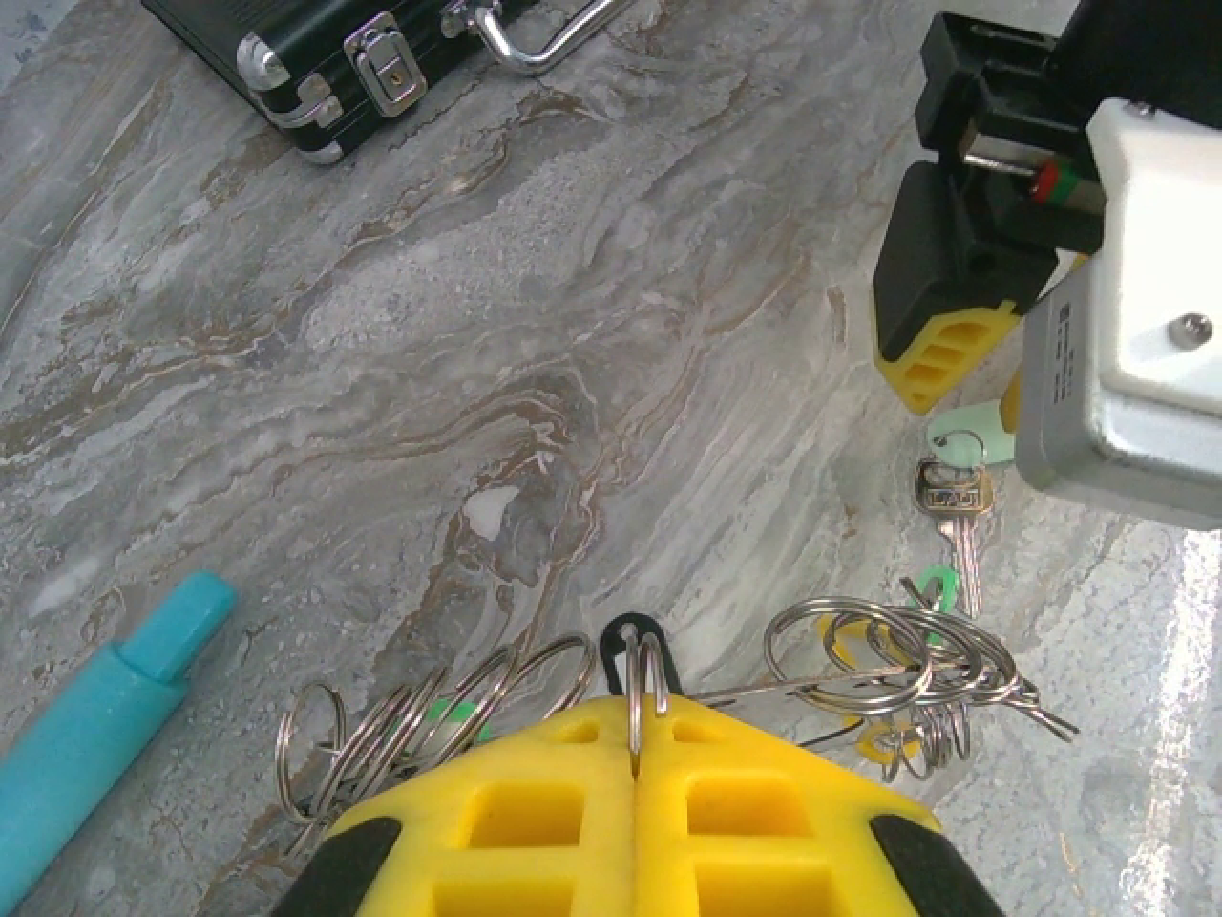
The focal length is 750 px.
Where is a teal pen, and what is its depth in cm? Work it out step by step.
Position in the image: (96, 717)
Endpoints: (54, 701), (131, 763)
Span in pixels = √((131 - 54)² + (763 - 701)²) = 99 px
Real span ≈ 3.2 cm
Depth = focal length × real span / span in pixels = 750 × 3.2 / 99 = 24.2 cm
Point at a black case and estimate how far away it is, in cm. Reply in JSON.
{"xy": [363, 48], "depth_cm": 32.0}
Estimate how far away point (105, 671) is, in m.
0.24
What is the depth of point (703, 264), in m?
0.30
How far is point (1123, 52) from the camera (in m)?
0.15
